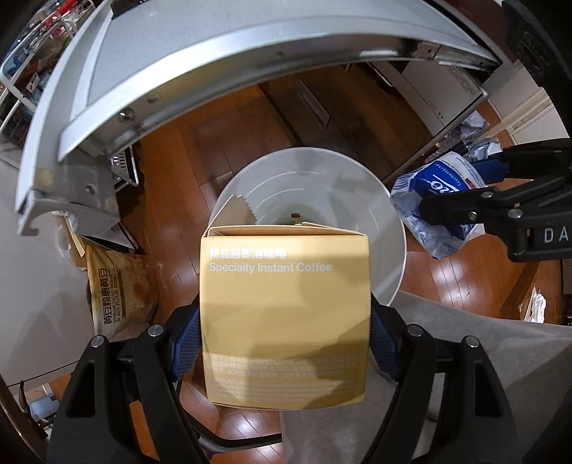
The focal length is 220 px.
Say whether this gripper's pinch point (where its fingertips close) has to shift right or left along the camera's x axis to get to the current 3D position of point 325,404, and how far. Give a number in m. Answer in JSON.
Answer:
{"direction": "right", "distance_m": 0.019}

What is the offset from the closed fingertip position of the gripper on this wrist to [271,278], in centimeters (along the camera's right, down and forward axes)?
(-0.5, -1.6, -4.2)

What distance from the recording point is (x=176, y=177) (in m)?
0.792

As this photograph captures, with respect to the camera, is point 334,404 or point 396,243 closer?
point 334,404

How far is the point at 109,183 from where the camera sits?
0.085m

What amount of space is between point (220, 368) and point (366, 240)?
0.285 ft

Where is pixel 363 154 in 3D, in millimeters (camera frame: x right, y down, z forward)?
(184, -182, 464)

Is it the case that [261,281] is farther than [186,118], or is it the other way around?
[186,118]

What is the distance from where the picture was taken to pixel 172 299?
28.31 inches

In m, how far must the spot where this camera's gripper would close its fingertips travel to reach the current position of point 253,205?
0.252

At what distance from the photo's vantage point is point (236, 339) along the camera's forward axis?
0.083 m

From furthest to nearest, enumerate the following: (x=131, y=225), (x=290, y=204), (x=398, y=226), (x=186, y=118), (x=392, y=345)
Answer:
1. (x=186, y=118)
2. (x=131, y=225)
3. (x=290, y=204)
4. (x=398, y=226)
5. (x=392, y=345)

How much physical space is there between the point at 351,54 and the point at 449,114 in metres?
0.230

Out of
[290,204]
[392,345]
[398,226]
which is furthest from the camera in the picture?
[290,204]

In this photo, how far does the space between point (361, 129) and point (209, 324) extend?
1.549ft

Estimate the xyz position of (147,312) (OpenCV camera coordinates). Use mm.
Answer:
(-486, 282, 638)

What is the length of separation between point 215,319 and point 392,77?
15.30 inches

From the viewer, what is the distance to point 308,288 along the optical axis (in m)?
0.088

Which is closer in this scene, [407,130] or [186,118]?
[407,130]

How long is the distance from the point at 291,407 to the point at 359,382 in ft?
0.109

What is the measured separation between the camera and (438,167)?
0.110m

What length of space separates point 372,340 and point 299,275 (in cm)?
4.5

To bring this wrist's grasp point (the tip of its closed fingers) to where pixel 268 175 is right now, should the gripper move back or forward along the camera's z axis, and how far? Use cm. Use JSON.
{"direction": "forward", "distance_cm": 19.5}

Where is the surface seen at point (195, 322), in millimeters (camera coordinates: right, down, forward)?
(-37, 38, 83)

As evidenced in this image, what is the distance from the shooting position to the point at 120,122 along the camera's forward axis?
0.065 m

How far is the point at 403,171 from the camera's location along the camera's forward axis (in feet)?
1.232

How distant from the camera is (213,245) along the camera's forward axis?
0.302 ft
